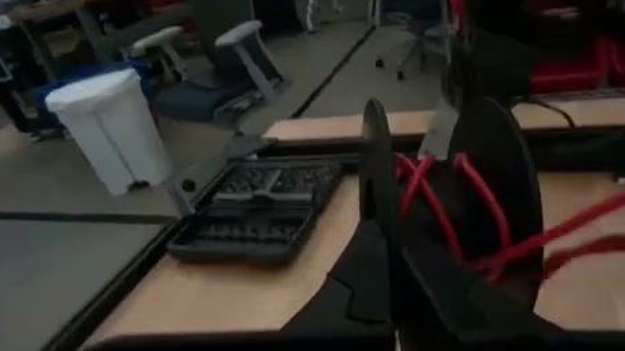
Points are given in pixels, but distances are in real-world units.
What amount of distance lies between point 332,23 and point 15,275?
382.1cm

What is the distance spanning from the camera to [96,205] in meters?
2.58

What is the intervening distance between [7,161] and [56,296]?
7.380ft

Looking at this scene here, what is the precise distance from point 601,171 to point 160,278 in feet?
1.66

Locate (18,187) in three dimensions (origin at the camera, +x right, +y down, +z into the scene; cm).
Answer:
(-196.7, 8.1, 314.1)

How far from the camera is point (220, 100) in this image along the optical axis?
6.533ft

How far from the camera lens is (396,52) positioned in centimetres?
349.0

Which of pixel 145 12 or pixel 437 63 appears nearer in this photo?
pixel 437 63

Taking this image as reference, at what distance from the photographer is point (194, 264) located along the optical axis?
521 mm

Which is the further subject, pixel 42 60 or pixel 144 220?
pixel 42 60

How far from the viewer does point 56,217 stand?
257.6 cm

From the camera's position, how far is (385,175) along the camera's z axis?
0.356ft

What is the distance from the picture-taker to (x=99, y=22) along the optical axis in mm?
3566

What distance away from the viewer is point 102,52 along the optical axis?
3.20 meters

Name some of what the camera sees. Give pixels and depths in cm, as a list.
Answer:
- spool (464, 198): 13.4 cm

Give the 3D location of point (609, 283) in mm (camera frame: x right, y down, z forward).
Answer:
(244, 90, 337)

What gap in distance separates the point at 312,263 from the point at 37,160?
3687mm

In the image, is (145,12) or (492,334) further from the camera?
(145,12)
